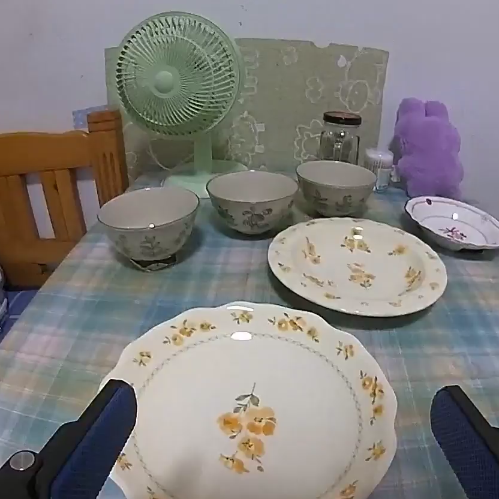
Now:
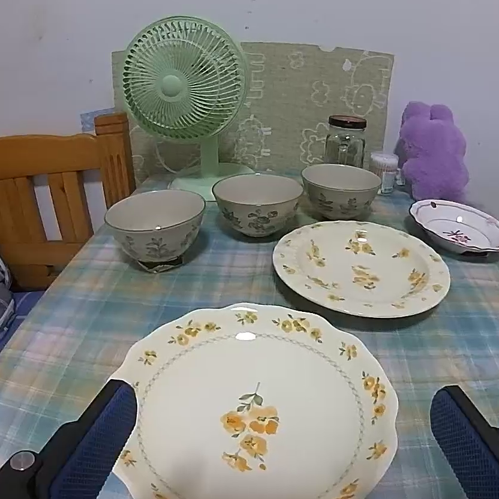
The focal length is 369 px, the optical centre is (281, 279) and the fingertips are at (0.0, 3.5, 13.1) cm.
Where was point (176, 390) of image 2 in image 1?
[171, 390]
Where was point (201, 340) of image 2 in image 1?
[196, 340]
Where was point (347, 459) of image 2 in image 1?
[346, 460]
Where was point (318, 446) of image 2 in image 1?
[316, 447]
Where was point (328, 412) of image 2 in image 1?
[326, 412]
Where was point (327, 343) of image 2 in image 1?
[324, 343]
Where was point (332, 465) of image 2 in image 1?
[331, 466]
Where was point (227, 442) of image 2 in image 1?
[224, 443]
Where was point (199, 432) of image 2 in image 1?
[195, 434]
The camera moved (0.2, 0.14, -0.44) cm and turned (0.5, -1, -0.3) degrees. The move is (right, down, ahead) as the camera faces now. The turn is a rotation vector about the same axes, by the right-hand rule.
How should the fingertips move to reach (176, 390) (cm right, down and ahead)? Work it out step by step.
Match in image 1: (171, 390)
Lens distortion: too large to triangulate
Depth by eye ≈ 28.0 cm
Right of the camera ≈ -8.5 cm
Down from the camera ≈ 8.9 cm
From the fingertips = (right, down, depth) - fingertips = (-8.5, 8.9, 28.0) - (0.0, 3.5, 13.1) = (-8.5, 5.4, 14.9) cm
Is that point where the fingertips would close? no
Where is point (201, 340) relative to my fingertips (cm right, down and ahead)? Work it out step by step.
Match in image 1: (196, 340)
Lens distortion: small
With the camera's turn undone = (196, 340) rotated by (-0.5, 1, 0.3) degrees = (202, 343)
Parallax in y = 343 - 340 = 3 px, too small to triangulate
Depth by eye ≈ 31.8 cm
Right of the camera ≈ -7.1 cm
Down from the camera ≈ 5.4 cm
From the fingertips = (right, down, depth) - fingertips = (-7.1, 5.4, 31.8) - (0.0, 3.5, 13.1) = (-7.1, 1.9, 18.7) cm
Is that point where the fingertips would close? no
